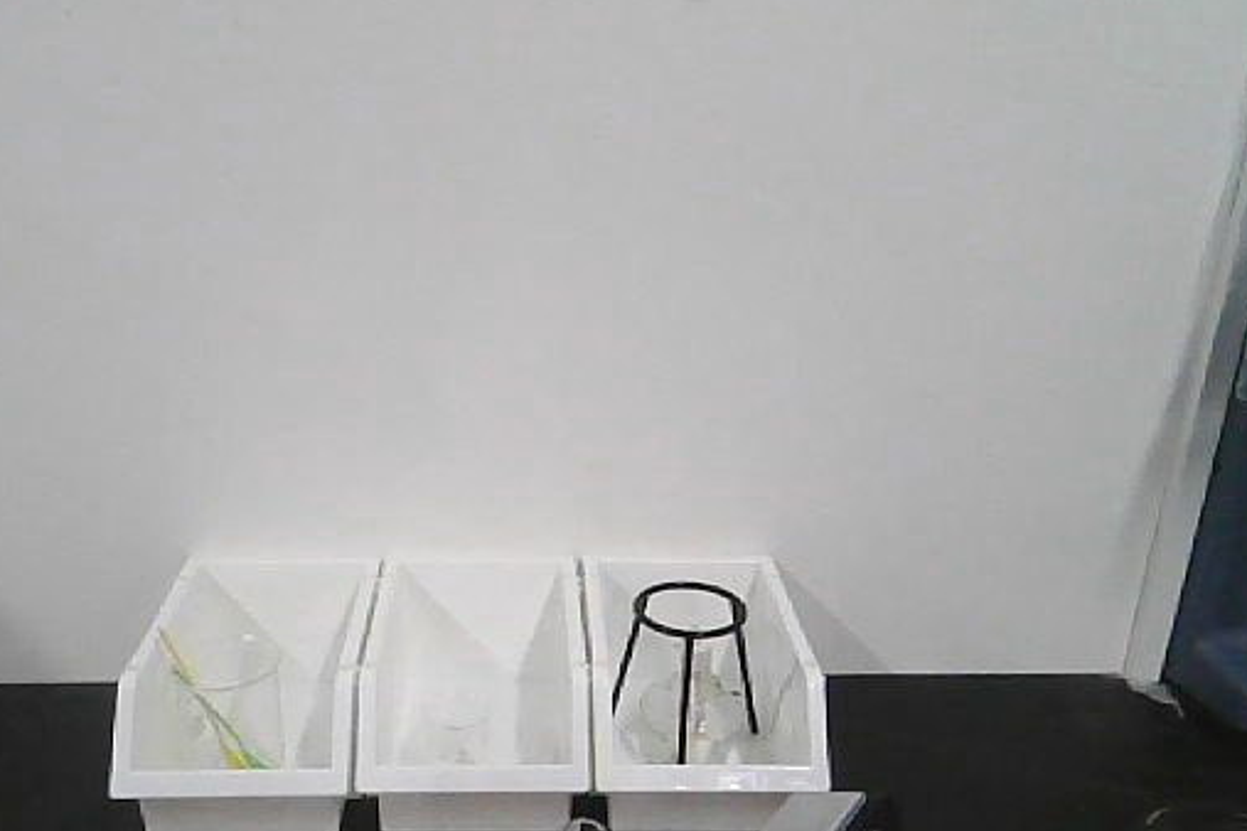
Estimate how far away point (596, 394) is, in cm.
92.4
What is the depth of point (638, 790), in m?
0.801
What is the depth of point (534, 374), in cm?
91.9
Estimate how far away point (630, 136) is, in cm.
84.7
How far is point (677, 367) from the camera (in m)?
0.915
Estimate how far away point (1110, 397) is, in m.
0.937
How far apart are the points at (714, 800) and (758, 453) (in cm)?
28.4
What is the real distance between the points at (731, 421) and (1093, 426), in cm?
28.5
